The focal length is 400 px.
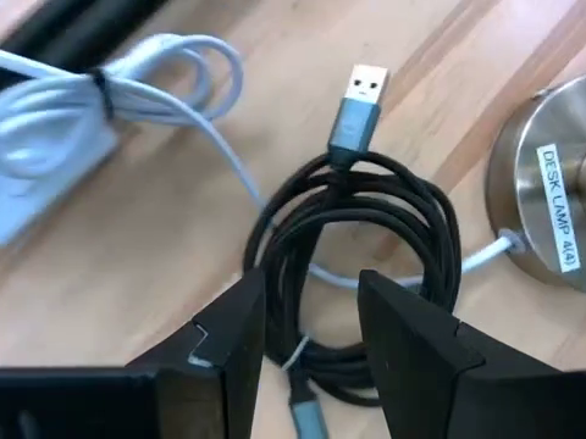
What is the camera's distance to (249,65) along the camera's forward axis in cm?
16.4

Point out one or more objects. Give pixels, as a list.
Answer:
- coiled cable (360, 262)

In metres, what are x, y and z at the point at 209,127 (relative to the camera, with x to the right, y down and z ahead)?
(-0.029, -0.032, 0.137)

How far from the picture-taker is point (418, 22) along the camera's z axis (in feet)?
0.58

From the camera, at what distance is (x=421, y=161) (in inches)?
6.95

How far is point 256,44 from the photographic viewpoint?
0.17 meters

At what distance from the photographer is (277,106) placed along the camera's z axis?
166 millimetres

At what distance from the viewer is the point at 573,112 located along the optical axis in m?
0.17

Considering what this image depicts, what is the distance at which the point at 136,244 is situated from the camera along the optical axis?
0.513ft

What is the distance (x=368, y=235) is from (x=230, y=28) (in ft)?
0.34

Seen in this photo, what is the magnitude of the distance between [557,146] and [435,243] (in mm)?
70

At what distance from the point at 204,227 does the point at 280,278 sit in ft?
0.13

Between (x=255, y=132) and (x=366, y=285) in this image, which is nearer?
(x=366, y=285)

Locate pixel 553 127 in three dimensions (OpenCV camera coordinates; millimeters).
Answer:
(109, -39, 168)

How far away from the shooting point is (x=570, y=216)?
0.551ft

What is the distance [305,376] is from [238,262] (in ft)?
0.17
